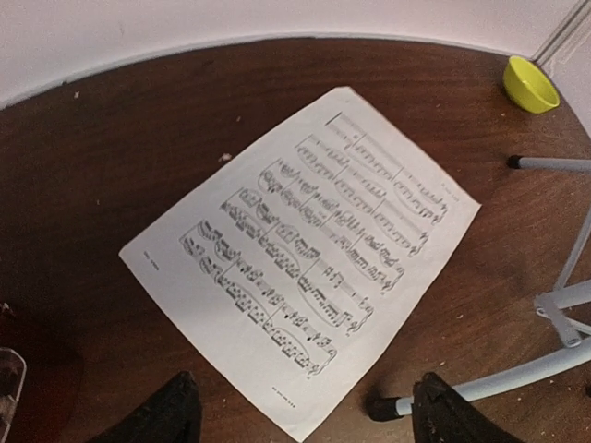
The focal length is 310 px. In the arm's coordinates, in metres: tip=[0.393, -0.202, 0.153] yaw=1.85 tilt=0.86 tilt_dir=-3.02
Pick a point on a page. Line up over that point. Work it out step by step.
Page: at (292, 265)
Spot straight below the gripper: (274, 375)
Error right in the image: about 0.013 m
Error up in the image: about 0.088 m
Image right, in the arm's axes = (cos(yaw), sin(yaw)) = (cos(1.85), sin(1.85)) = (-0.276, 0.961)
Image up, in the arm's axes = (-sin(yaw), cos(yaw)) = (-0.961, -0.276)
Move = error right * image right + error up * image up = 0.013 * (-0.276, 0.961) + 0.088 * (-0.961, -0.276) = (-0.088, -0.012) m
Target = tip + move = (0.393, -0.202) + (-0.088, -0.012) = (0.305, -0.214) m
Length of the move = sqrt((-0.088)^2 + (-0.012)^2) = 0.089 m
Lined up before moving (within 0.02 m)? 0.089 >= 0.02, so no
